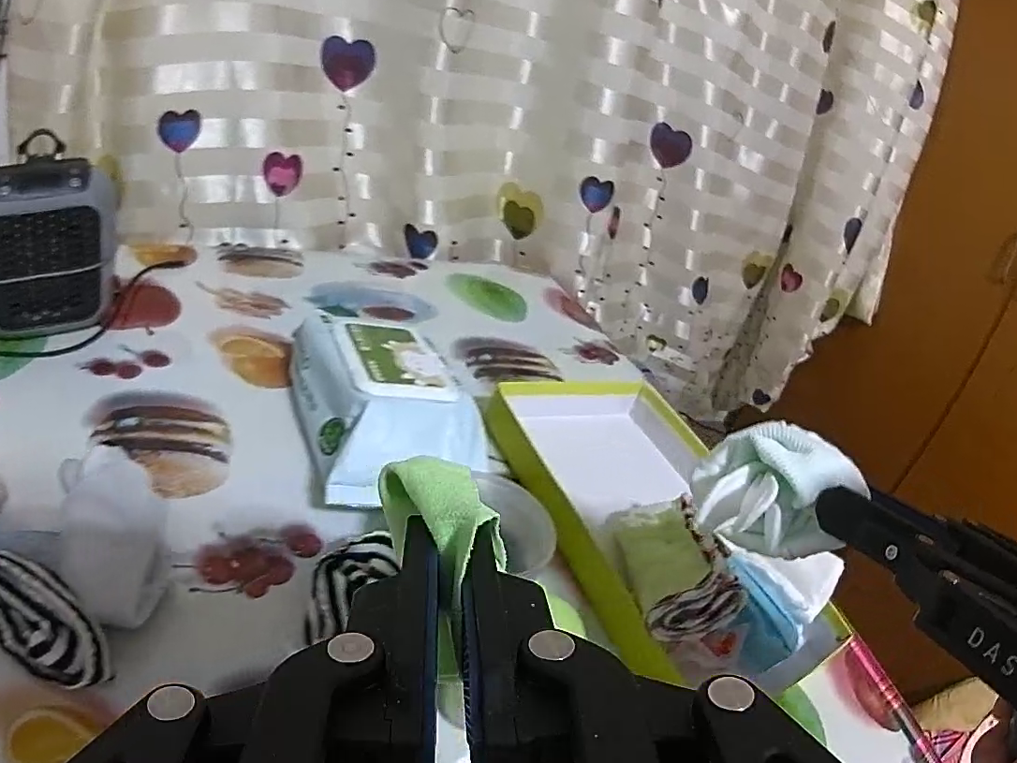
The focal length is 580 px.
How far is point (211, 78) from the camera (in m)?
0.490
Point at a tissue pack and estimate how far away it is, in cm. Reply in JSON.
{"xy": [375, 394], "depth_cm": 31.4}
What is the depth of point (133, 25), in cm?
42.7
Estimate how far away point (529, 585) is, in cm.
9.6
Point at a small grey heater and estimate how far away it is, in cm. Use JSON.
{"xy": [43, 238], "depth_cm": 32.5}
